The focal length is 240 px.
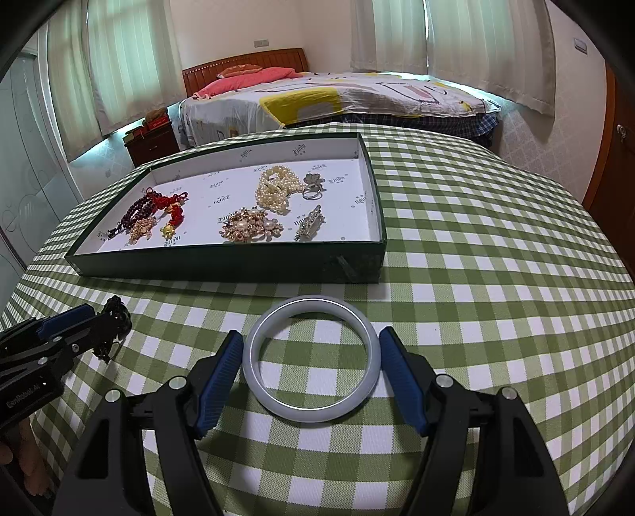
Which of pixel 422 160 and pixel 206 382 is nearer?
pixel 206 382

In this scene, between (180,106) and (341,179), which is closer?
(341,179)

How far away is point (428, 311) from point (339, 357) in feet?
0.195

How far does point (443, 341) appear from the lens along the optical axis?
0.386ft

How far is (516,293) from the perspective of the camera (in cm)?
12.8

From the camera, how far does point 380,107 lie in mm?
591

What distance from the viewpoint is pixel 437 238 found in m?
0.174

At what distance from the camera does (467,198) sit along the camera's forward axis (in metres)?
0.208

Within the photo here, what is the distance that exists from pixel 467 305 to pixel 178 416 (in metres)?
0.160

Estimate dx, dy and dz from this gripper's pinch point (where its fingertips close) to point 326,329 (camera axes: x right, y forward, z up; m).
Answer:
(0.008, 0.004, 0.005)

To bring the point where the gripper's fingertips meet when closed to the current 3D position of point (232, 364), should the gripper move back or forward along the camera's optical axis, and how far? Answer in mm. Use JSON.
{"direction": "back", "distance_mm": 31}

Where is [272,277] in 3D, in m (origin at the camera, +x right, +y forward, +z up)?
(-0.024, 0.155, -0.003)

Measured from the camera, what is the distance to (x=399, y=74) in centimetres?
126.4

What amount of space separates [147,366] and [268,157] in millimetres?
278

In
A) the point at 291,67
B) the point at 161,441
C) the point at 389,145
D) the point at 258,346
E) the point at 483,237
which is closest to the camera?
the point at 161,441

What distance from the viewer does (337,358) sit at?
0.121 metres

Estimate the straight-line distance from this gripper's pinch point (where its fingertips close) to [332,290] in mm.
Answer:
36

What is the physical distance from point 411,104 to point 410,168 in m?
0.633

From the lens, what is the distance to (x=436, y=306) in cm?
13.3

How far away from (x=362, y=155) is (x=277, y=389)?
0.766ft

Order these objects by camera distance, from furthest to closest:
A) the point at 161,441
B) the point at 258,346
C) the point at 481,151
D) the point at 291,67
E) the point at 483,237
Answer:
the point at 291,67
the point at 481,151
the point at 483,237
the point at 258,346
the point at 161,441

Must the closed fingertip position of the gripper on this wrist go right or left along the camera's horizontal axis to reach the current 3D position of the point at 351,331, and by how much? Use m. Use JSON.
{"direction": "right", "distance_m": 0.022}

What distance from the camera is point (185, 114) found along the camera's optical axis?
147.1 centimetres

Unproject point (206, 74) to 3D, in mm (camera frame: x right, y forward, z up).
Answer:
(-1004, 1626, 1936)

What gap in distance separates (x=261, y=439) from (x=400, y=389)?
0.225ft

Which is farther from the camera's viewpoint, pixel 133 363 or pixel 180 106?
pixel 180 106

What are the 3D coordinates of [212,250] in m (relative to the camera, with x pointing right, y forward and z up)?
(-0.059, 0.139, 0.013)
